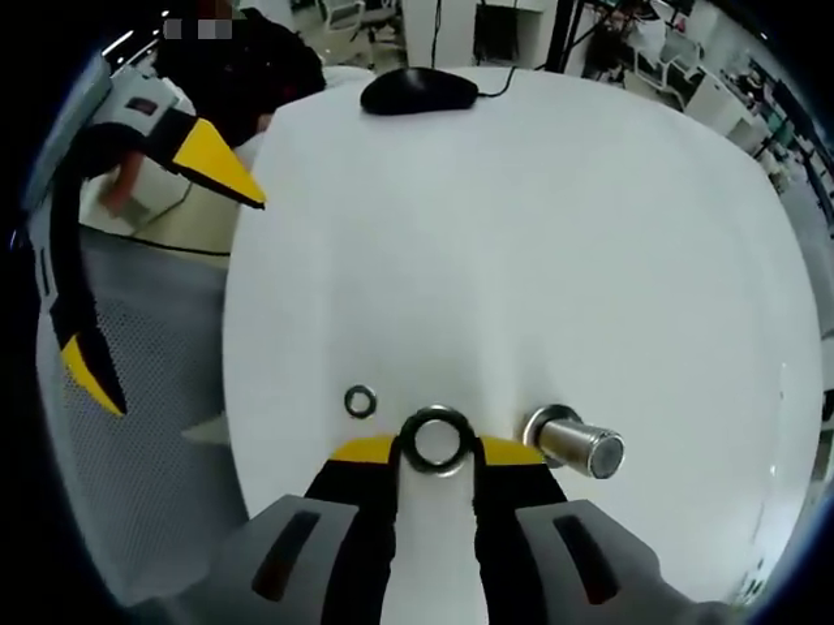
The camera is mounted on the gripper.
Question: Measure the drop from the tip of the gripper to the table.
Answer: 1.6 centimeters.

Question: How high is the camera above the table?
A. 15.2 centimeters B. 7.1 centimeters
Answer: A

